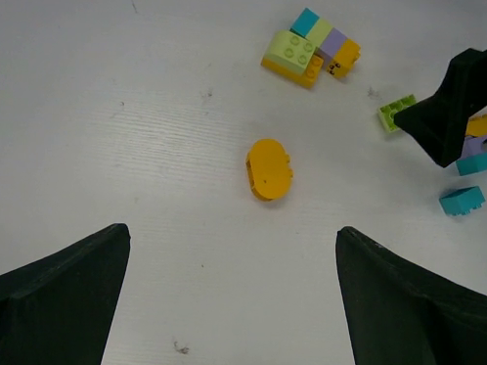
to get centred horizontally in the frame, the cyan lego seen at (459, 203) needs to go left.
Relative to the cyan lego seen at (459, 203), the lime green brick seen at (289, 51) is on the left in the image.
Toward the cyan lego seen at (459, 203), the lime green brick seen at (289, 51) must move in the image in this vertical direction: down.
